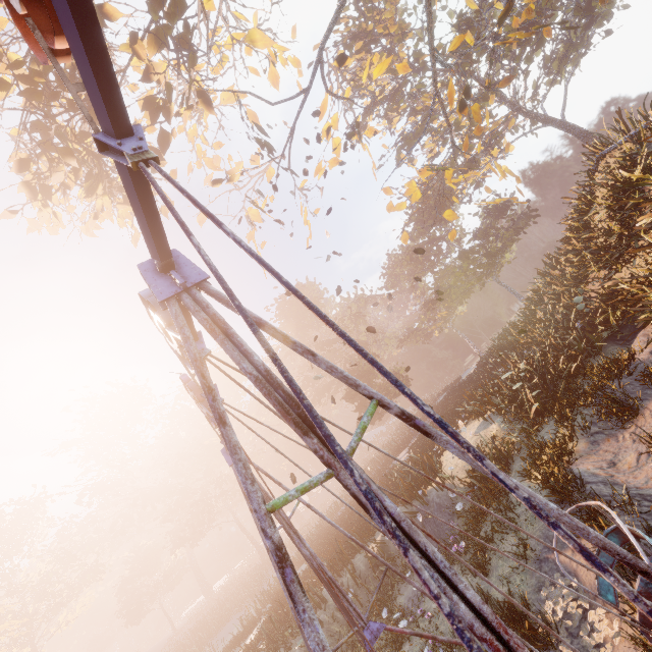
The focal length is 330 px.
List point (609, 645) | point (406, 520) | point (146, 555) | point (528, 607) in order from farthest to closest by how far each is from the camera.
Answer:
1. point (146, 555)
2. point (528, 607)
3. point (609, 645)
4. point (406, 520)

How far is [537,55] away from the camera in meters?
31.8

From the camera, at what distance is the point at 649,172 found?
9.90 metres

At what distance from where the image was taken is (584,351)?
1171cm

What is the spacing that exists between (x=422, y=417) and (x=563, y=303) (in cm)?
2473

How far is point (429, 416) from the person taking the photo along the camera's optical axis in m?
1.05

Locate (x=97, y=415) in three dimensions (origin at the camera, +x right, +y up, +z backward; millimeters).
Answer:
(-38915, -15167, -55469)

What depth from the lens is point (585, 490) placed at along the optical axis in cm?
667

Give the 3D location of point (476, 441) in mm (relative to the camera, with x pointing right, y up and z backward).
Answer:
(5938, -4569, -12883)

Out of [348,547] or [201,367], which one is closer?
[201,367]

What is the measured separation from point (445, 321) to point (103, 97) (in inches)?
2024

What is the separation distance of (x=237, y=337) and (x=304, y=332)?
4713 centimetres

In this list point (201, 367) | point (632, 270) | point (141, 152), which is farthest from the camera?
point (632, 270)

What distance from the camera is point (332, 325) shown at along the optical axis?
3.97 ft

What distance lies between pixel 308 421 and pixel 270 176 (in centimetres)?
1349

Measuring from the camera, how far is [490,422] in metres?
13.3

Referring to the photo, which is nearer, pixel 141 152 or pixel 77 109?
pixel 141 152

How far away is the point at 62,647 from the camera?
76.9 metres

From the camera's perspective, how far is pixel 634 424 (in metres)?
7.95

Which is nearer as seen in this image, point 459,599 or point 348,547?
point 459,599

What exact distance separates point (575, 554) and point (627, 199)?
10.8 meters

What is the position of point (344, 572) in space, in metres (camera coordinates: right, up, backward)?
(0.80, -10.42, -13.80)

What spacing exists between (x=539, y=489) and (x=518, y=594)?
264 cm
